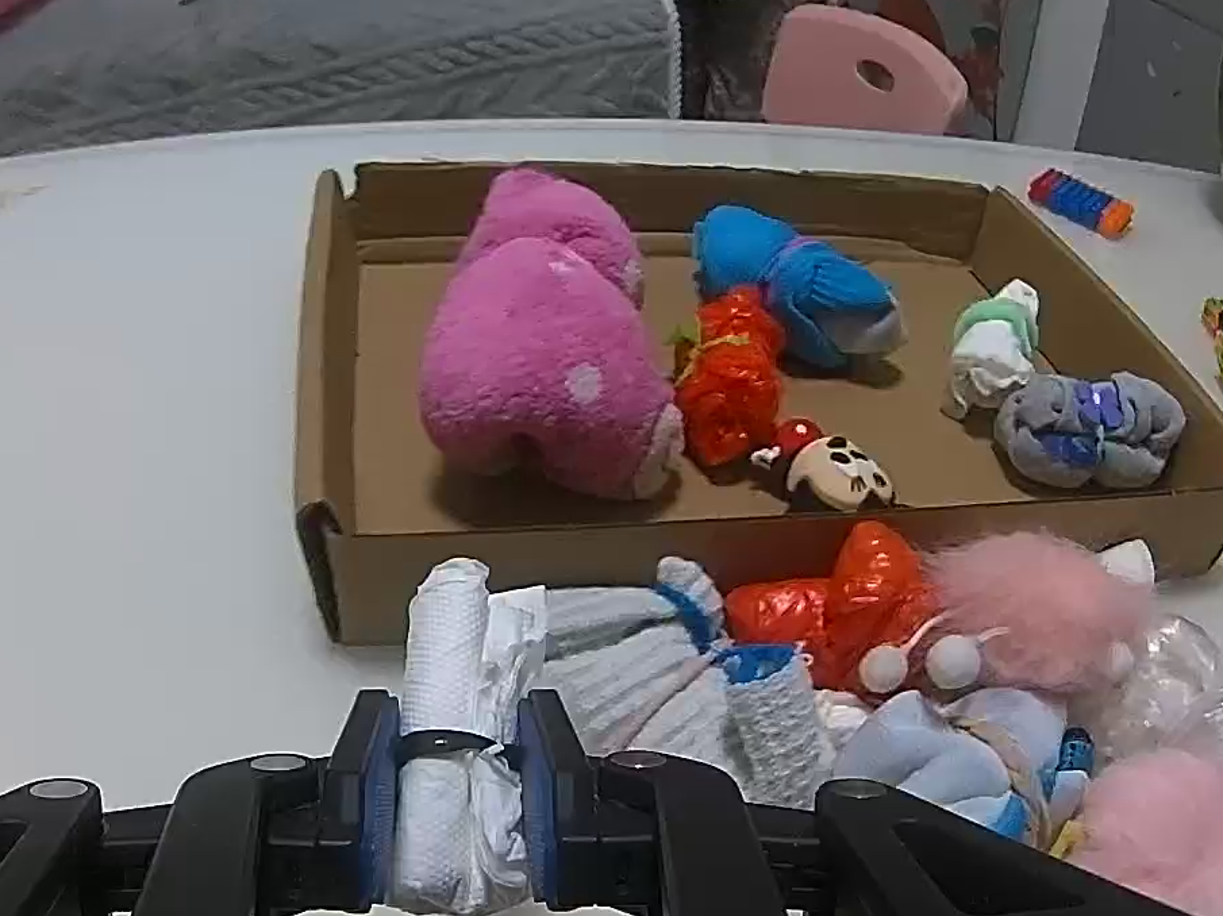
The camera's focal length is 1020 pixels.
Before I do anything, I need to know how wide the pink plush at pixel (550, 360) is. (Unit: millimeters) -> 72 mm.
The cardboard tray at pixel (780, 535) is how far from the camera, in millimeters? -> 263 mm.
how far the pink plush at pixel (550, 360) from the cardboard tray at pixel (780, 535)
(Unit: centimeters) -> 8.1 cm.
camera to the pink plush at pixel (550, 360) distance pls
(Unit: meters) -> 0.285 m.
